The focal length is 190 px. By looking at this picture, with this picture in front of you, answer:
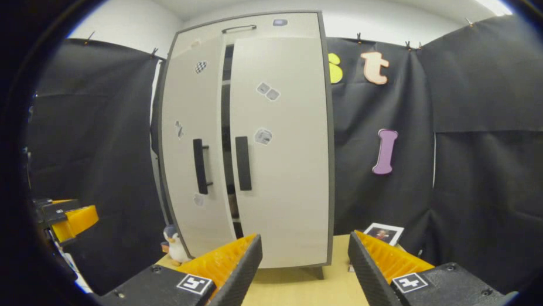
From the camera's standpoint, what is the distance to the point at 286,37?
0.441 m

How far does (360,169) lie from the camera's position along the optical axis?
3.146 ft

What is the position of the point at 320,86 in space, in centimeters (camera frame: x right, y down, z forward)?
(12.2, -19.8, 44.6)

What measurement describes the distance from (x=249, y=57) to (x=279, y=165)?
0.336 metres

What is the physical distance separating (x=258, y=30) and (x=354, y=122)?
751mm

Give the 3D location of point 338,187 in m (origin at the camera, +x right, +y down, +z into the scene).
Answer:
(0.372, 0.222, 0.983)

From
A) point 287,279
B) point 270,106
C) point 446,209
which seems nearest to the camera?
point 270,106

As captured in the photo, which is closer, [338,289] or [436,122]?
[338,289]

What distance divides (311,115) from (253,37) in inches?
13.60

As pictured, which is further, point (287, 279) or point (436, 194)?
point (436, 194)

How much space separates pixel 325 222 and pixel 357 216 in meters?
0.639

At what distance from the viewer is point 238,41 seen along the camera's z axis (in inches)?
17.68

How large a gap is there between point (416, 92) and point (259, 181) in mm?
1096

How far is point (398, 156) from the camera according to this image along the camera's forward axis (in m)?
0.900

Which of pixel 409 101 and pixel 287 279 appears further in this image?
pixel 409 101

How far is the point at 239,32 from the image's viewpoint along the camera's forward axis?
0.478 m

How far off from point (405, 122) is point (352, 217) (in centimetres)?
73.3

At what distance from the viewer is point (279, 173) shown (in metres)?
0.451

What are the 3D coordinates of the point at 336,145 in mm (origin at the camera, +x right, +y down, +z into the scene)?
(356, -52, 984)

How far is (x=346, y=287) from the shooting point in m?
0.447

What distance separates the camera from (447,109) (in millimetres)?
661

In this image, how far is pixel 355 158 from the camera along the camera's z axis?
3.158ft

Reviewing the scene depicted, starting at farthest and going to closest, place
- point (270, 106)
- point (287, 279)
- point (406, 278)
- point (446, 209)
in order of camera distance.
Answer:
1. point (446, 209)
2. point (287, 279)
3. point (270, 106)
4. point (406, 278)
